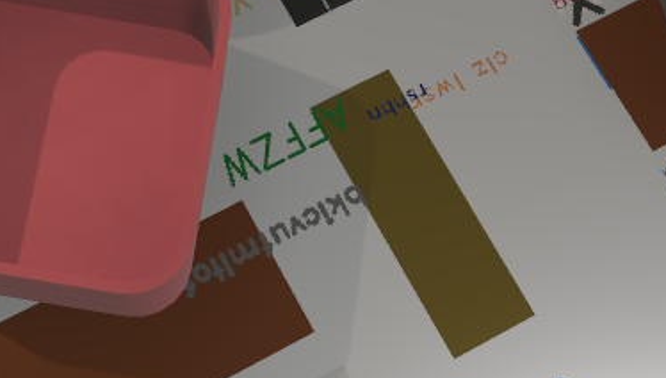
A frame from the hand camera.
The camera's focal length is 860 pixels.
est. distance the tray at column 31, row 115 to the spot at column 353, row 227 (meters)	0.117
the tray at column 31, row 115 camera range (meters)	0.288
the spot at column 346, row 129 distance to camera (meters)	0.310
depth to the spot at column 517, row 79 (meters)	0.327
